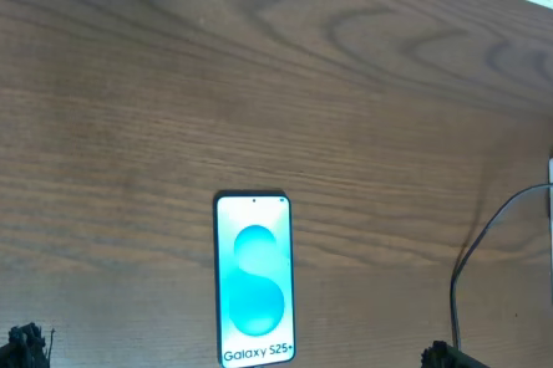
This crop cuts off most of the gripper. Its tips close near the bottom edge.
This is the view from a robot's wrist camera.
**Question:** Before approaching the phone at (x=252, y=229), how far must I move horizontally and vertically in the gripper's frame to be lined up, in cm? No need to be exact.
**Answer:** It's 2cm right and 10cm down in the gripper's frame.

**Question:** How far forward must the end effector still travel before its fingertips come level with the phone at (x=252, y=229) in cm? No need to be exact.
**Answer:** 26cm forward.

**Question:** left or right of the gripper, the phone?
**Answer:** Right for the phone.

